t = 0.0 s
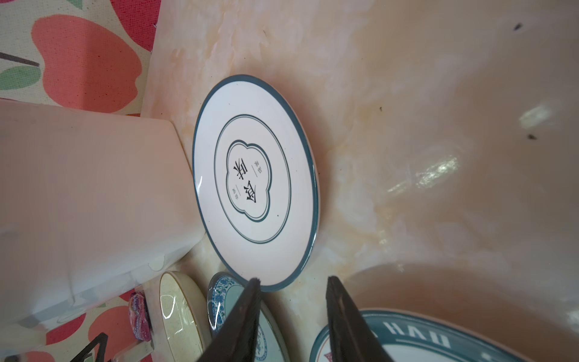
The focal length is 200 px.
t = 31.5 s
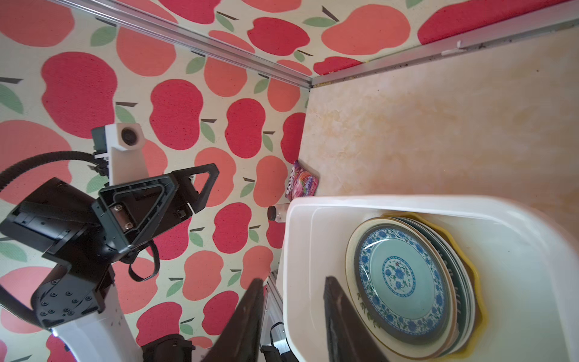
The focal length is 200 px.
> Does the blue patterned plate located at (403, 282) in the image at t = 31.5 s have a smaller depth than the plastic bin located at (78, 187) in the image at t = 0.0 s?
no
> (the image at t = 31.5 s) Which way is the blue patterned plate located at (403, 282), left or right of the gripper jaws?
right
